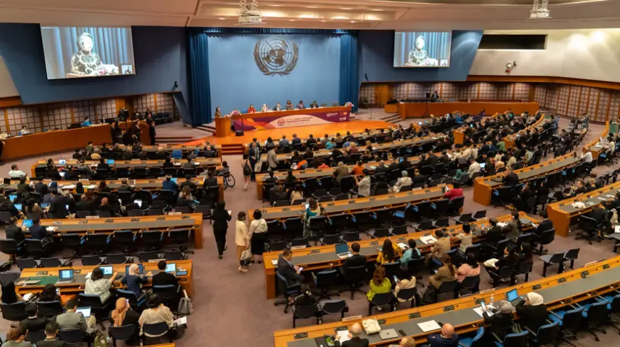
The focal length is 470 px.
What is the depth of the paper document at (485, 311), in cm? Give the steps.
Endpoints: (473, 310), (495, 308)
Actual span ≈ 35.0 cm
Span in pixels = √((495 − 473)² + (310 − 308)²) = 22 px
Depth = focal length × actual span / span in pixels = 470 × 35.0 / 22 = 747.7 cm
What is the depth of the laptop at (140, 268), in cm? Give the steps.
Endpoints: (124, 267), (144, 268)
Actual span ≈ 36.2 cm
Span in pixels = √((144 − 124)² + (268 − 267)²) = 20 px
Depth = focal length × actual span / span in pixels = 470 × 36.2 / 20 = 850.7 cm
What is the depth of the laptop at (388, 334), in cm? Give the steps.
Endpoints: (379, 335), (397, 332)
Actual span ≈ 26.3 cm
Span in pixels = √((397 − 379)² + (335 − 332)²) = 18 px
Depth = focal length × actual span / span in pixels = 470 × 26.3 / 18 = 686.7 cm
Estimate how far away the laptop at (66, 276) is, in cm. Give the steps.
Endpoints: (58, 276), (74, 276)
Actual span ≈ 28.1 cm
Span in pixels = 74 − 58 = 16 px
Depth = focal length × actual span / span in pixels = 470 × 28.1 / 16 = 825.4 cm
